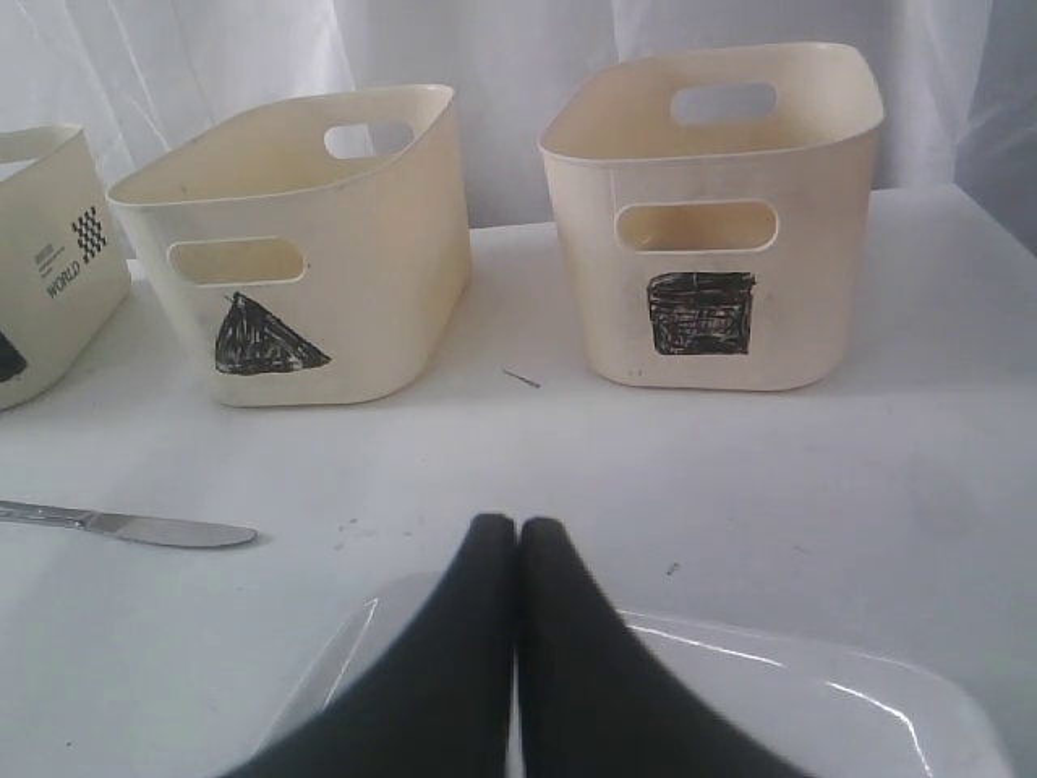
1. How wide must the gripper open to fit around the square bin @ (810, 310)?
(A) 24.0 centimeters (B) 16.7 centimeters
B
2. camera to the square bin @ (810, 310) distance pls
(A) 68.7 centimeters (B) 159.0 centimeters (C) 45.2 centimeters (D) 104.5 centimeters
C
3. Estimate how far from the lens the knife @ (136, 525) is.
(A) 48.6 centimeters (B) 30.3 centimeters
A
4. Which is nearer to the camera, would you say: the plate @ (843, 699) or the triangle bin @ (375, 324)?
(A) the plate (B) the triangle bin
A
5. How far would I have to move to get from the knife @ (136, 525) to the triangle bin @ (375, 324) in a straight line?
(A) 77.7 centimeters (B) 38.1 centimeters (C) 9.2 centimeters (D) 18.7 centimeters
D
